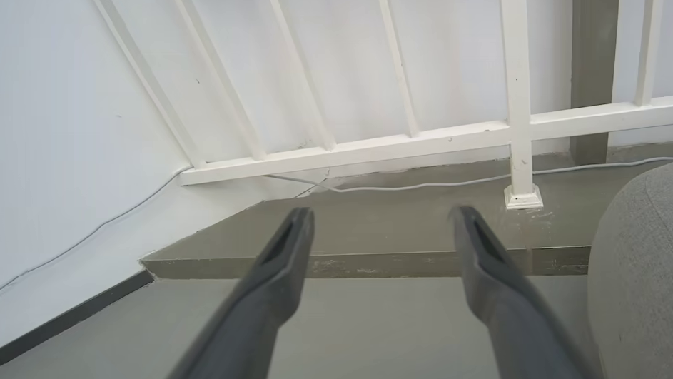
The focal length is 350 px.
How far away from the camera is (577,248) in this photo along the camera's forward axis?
57.1 centimetres

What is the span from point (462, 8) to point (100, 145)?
3.003 feet

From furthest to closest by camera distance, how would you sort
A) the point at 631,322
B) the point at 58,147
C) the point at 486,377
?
1. the point at 58,147
2. the point at 486,377
3. the point at 631,322

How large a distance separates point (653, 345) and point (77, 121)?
1080 mm

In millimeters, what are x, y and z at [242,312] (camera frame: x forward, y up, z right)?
(73, -25, -19)

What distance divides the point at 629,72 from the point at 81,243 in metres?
1.37

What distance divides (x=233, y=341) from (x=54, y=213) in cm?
107.0

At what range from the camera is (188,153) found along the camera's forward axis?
0.93 metres

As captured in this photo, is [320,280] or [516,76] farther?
[320,280]

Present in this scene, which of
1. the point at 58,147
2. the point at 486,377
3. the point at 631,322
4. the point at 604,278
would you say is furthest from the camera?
the point at 58,147

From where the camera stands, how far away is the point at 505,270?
0.08m

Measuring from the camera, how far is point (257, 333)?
72 mm

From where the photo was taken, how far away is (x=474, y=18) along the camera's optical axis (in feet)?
2.52

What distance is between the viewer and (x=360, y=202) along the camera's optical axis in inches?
36.29

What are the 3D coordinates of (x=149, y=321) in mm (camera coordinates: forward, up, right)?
(915, -333, -469)

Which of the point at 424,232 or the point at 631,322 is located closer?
the point at 631,322

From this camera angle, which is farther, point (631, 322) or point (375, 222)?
point (375, 222)

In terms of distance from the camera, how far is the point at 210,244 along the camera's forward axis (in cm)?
99.0

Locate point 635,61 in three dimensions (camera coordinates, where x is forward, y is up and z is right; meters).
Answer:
(0.663, 0.271, 0.627)

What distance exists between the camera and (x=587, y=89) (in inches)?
27.64

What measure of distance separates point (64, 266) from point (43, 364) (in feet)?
0.81

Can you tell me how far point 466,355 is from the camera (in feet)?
1.83

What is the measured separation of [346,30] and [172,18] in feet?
1.35
